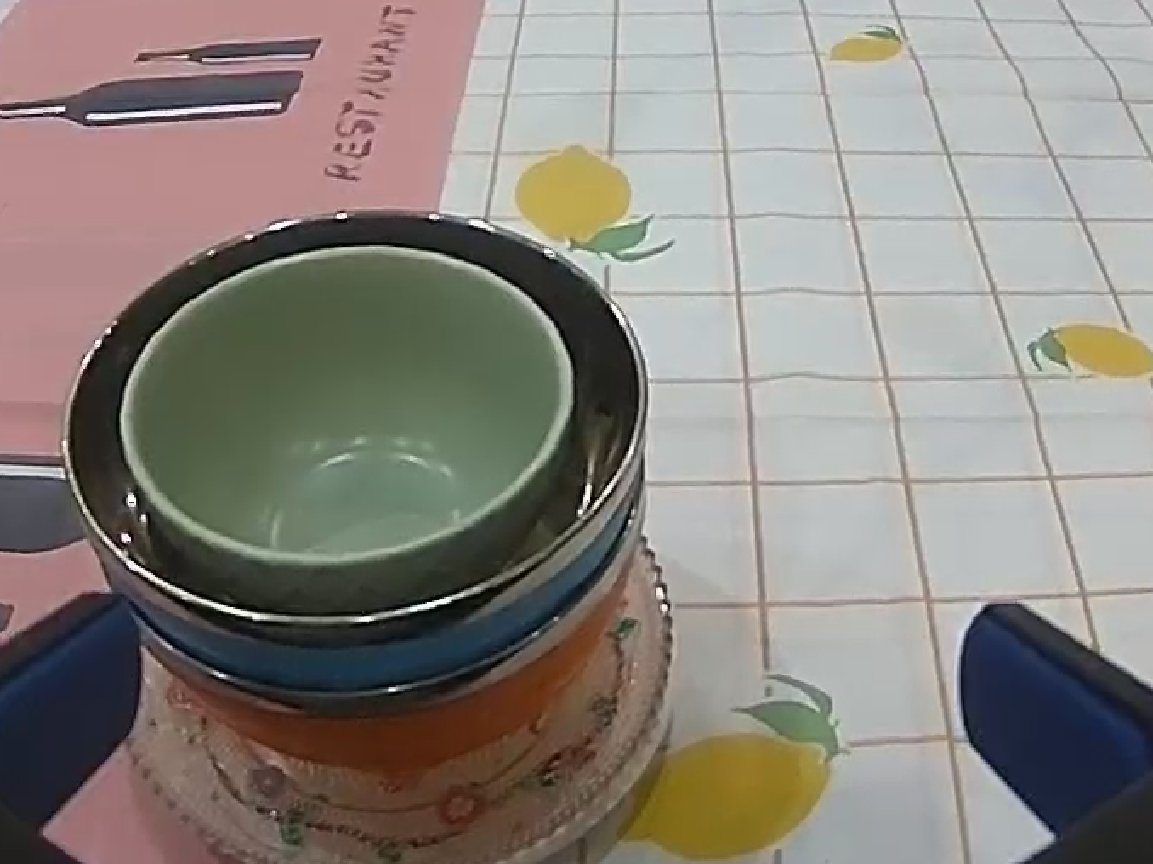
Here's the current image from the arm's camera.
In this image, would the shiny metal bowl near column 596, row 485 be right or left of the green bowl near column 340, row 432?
right

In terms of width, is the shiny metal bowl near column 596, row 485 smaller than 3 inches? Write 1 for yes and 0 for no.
0

